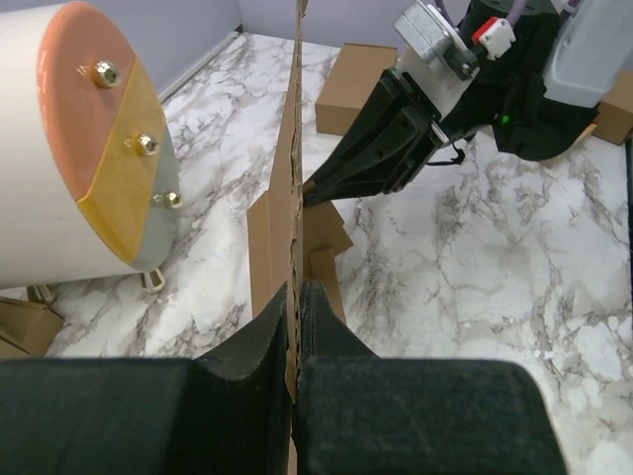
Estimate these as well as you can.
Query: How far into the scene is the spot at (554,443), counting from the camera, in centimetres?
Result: 3 centimetres
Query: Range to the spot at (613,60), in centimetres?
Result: 28 centimetres
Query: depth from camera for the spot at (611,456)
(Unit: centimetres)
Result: 32 centimetres
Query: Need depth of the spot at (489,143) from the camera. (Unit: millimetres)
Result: 558 millimetres
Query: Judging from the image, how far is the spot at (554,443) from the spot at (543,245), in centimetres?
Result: 48 centimetres
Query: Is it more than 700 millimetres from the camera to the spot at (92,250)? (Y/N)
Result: N
